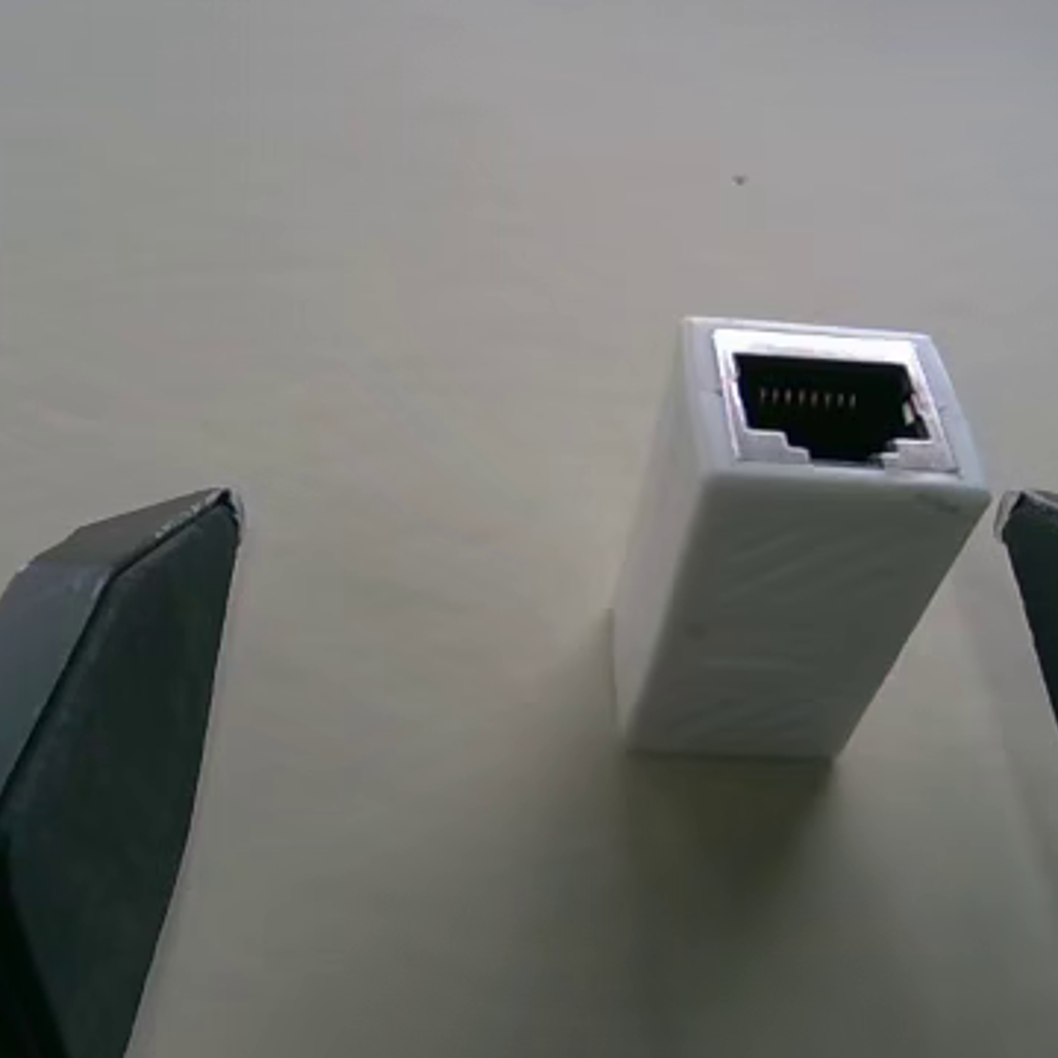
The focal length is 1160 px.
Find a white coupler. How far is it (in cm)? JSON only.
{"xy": [797, 542], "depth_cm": 9.0}
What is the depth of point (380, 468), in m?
0.13
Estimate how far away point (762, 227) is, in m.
0.16
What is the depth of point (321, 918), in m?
0.10
